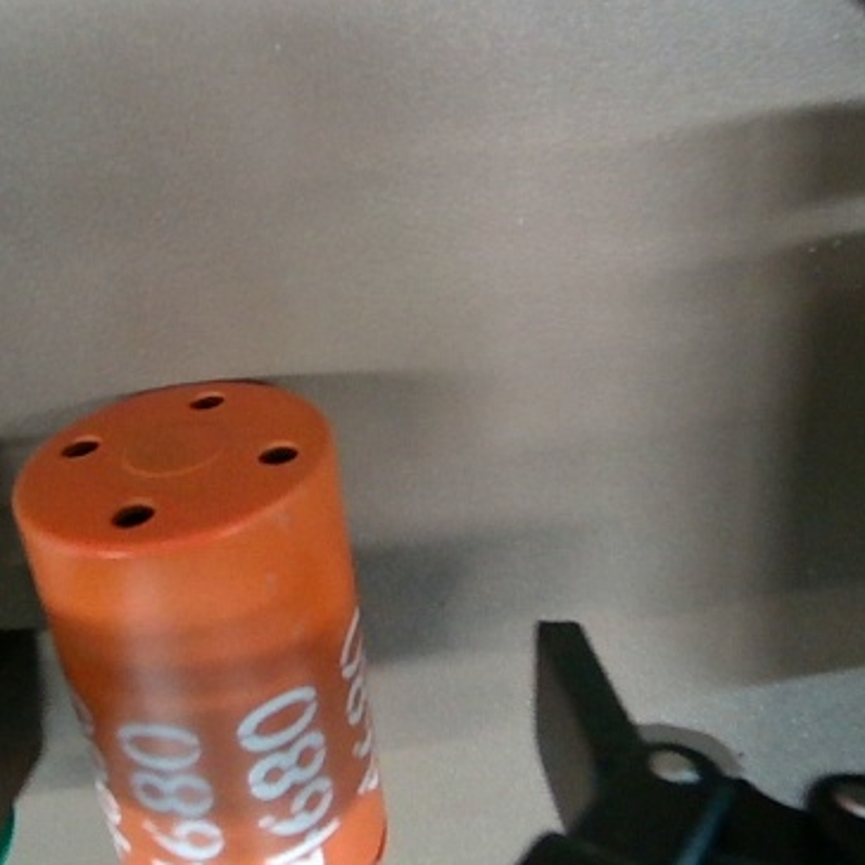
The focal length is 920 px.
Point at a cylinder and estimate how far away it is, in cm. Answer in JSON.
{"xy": [181, 521], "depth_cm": 11.6}
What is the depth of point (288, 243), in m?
0.143
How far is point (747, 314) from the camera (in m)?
0.154
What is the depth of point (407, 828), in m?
0.194
